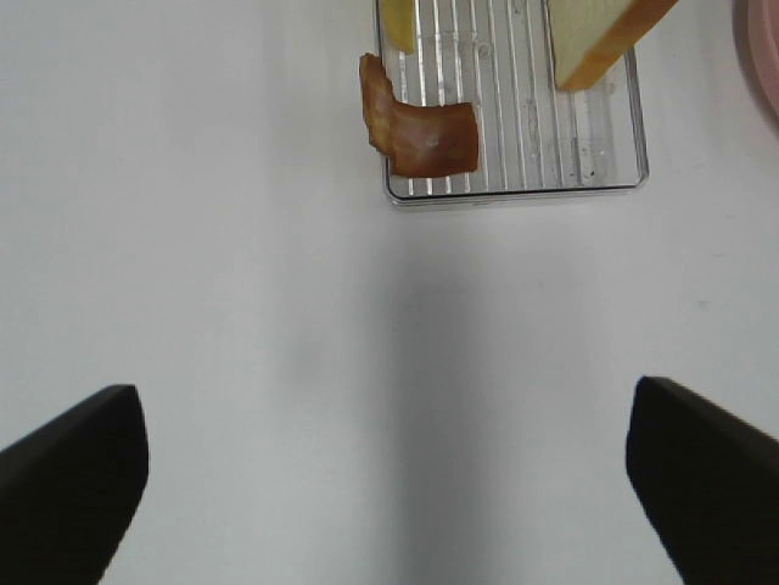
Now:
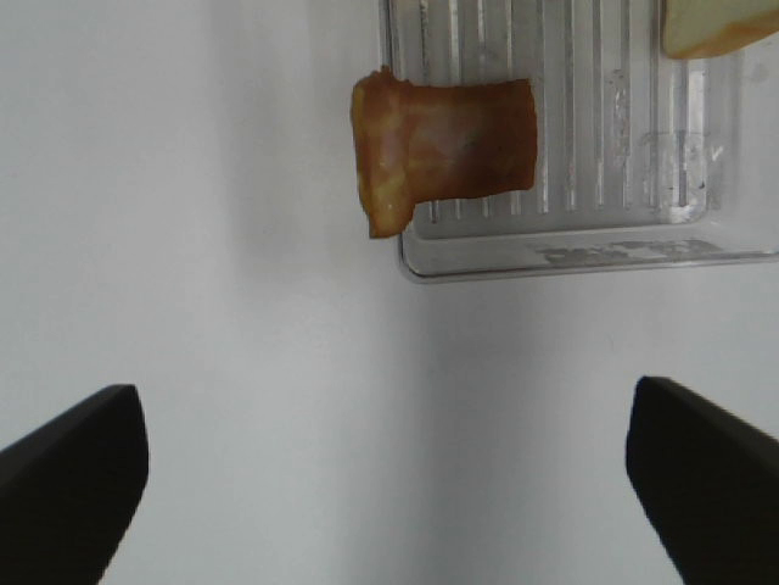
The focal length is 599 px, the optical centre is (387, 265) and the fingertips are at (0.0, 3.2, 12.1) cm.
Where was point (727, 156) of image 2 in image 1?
[607, 156]
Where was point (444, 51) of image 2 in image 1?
[416, 86]
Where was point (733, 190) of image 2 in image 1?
[612, 175]
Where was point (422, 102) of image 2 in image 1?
[403, 112]
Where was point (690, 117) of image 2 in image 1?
[579, 129]
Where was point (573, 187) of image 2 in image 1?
[504, 173]
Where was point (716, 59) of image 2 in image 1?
[591, 90]
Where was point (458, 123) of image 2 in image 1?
[425, 129]
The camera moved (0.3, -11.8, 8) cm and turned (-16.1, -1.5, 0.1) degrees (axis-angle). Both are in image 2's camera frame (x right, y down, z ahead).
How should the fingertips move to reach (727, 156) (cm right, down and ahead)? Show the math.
Match in image 1: (607, 156)
Lens distortion: small
With the camera's turn undone = (607, 156) rotated by (16.1, 1.5, -0.1) degrees = (648, -35)
Disparity in y = -35 − 156 = -191 px
Pixels from centre = -35 − 265 = -300 px
Depth = (focal length × move down − pixels from centre × move ahead) ÷ disparity = (599 × (-11.8) − (-300) × 8) ÷ (-191) = (-7068.2 − (-2400)) ÷ (-191) = -4668.2 ÷ (-191) = 24.4 cm
Right of the camera ≈ 13.6 cm
Down from the camera ≈ -4.4 cm
From the fingertips = (right, down, depth) − fingertips = (13.6, -4.4, 24.4) − (0.0, 3.2, 12.1) = (13.6, -7.6, 12.3) cm
Would closing now pinch that exact spot? no
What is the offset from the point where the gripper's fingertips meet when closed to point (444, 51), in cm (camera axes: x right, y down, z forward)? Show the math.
Match in image 1: (416, 86)
Lens distortion: small
With the camera's turn undone = (416, 86) rotated by (16.1, 1.5, -0.1) degrees = (436, -121)
Disparity in y = -121 − 51 = -172 px
Pixels from centre = -121 − 265 = -386 px
Depth = (focal length × move down − pixels from centre × move ahead) ÷ disparity = (599 × (-11.8) − (-386) × 8) ÷ (-172) = (-7068.2 − (-3088)) ÷ (-172) = -3980.2 ÷ (-172) = 23.1 cm
Right of the camera = (x − centre x) × depth ÷ focal length = (444 − 387) × 23.1 ÷ 599 = 2.2 cm
Down from the camera = (y − centre y) × depth ÷ focal length = (51 − 265) × 23.1 ÷ 599 = -8.3 cm
From the fingertips = (right, down, depth) − fingertips = (2.2, -8.3, 23.1) − (0.0, 3.2, 12.1) = (2.2, -11.5, 11.0) cm
Would closing now pinch that exact spot? no
